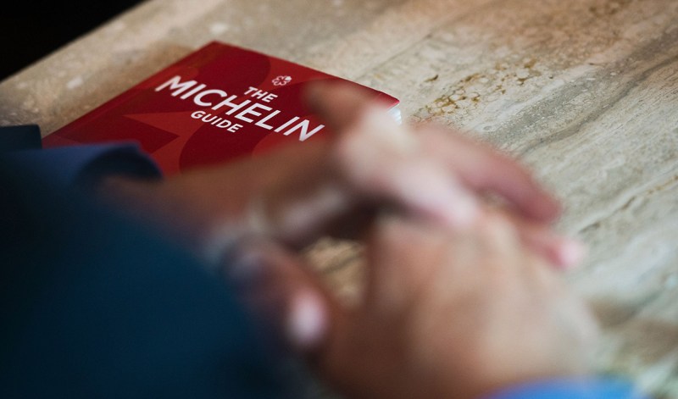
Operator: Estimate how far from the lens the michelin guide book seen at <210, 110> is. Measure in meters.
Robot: ~0.659 meters
